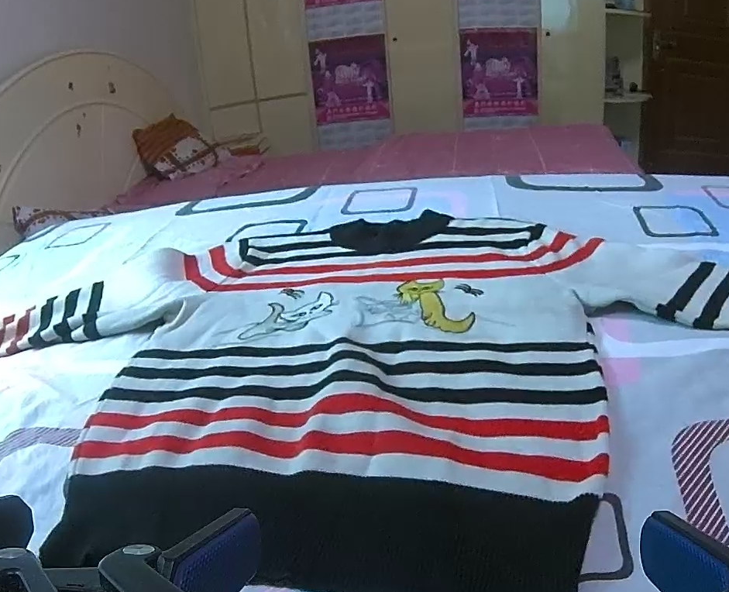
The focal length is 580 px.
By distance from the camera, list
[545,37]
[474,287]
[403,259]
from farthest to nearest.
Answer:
[545,37] > [403,259] > [474,287]

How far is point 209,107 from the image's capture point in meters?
2.73

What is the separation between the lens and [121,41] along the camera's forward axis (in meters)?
1.97

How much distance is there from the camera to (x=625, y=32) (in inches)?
102.15

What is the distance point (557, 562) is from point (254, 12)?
2791mm

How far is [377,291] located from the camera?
50.8 centimetres

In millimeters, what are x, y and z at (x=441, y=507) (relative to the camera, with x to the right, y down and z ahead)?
(36, 102, 266)

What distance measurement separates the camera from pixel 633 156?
2.84 m

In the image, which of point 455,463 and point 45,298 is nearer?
point 455,463

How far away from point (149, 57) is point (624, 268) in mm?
2277

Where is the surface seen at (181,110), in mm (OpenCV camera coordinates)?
(-835, -842, 2423)

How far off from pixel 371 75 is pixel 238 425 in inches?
99.05

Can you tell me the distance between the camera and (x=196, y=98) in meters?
2.62

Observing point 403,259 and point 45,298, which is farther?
point 45,298

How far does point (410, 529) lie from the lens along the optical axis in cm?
25.7

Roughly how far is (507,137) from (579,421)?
73.26 inches

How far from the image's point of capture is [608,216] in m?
0.68

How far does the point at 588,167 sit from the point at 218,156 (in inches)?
55.99

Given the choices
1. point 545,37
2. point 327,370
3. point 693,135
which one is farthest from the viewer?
point 693,135

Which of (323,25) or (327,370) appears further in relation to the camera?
(323,25)

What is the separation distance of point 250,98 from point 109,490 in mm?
2658

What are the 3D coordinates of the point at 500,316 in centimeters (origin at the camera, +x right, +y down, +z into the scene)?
(10.3, 1.5, 42.9)

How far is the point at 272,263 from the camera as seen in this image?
2.010ft
